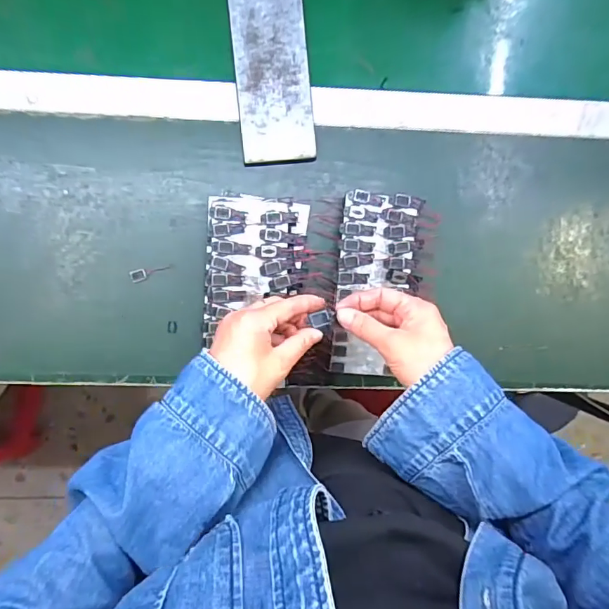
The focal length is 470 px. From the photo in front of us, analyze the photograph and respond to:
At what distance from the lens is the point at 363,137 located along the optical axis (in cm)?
54.8

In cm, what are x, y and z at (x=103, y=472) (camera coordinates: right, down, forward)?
(-15.2, 12.7, 34.0)

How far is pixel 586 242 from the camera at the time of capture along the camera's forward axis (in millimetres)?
587

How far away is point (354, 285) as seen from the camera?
52.6 centimetres

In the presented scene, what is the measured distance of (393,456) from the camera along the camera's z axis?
15.48 inches

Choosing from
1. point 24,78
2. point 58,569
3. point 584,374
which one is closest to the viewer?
point 58,569

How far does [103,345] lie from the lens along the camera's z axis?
52.6 centimetres

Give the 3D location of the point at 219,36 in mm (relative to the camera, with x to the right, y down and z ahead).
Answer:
(-93, -290, 518)

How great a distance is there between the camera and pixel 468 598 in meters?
0.25

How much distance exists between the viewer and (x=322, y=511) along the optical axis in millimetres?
271

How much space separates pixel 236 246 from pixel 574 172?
1.330 feet

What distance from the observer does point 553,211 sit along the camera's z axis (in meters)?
0.59

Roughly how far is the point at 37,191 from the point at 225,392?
335 millimetres

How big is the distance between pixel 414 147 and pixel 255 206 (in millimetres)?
205

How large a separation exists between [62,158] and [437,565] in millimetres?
519

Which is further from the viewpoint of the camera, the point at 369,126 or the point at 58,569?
the point at 369,126

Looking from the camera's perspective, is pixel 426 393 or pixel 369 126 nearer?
pixel 426 393

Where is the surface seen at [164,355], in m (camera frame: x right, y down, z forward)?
(-0.163, 0.059, 0.530)

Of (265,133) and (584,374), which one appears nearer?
(265,133)

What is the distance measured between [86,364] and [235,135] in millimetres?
310

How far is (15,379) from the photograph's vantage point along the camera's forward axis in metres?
0.52

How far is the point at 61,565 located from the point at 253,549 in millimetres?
161

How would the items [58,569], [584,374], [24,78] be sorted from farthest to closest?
[584,374] → [24,78] → [58,569]
